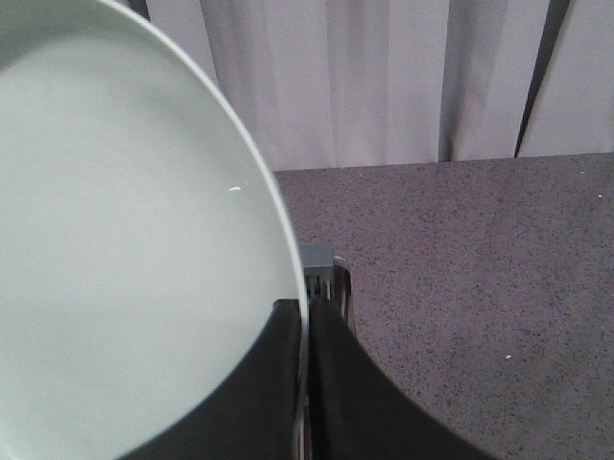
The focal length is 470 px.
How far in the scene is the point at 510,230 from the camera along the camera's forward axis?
0.57 meters

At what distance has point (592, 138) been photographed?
25.76 inches

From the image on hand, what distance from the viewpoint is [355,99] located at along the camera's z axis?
62.1 centimetres

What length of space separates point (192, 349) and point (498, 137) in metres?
0.60

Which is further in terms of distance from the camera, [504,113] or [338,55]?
[504,113]

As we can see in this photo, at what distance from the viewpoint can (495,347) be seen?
1.512 ft

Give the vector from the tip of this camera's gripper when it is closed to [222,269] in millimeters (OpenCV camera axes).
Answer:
(-26, -14, 22)

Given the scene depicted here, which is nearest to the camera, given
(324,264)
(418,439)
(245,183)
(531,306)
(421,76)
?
(418,439)

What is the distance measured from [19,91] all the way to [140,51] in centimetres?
4.6

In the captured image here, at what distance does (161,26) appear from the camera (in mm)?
538

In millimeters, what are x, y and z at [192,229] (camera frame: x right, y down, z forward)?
(-35, 4, 143)

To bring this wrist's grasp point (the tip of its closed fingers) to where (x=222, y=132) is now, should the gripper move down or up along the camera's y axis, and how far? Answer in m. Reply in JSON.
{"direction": "up", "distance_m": 0.053}

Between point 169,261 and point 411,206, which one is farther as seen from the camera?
point 411,206

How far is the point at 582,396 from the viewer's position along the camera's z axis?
420mm

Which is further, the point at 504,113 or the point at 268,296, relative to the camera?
the point at 504,113

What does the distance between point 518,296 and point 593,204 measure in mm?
190

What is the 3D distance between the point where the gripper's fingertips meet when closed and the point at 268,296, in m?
0.02

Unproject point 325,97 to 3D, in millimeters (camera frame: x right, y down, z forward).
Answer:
(22, -155, 610)

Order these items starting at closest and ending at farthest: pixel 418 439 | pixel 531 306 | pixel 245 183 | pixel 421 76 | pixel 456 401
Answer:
1. pixel 418 439
2. pixel 245 183
3. pixel 456 401
4. pixel 531 306
5. pixel 421 76

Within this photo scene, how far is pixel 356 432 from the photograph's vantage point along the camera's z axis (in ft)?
0.21

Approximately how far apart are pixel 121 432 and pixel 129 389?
0.050ft

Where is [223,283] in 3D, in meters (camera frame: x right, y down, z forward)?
(-0.026, 0.020, 0.143)

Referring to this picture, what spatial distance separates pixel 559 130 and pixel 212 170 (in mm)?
632

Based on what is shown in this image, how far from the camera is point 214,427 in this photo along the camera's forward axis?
65 millimetres

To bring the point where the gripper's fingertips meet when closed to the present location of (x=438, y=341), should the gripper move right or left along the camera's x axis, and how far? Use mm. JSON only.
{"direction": "right", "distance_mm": 128}

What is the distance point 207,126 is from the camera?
0.13 metres

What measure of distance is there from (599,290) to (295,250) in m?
0.49
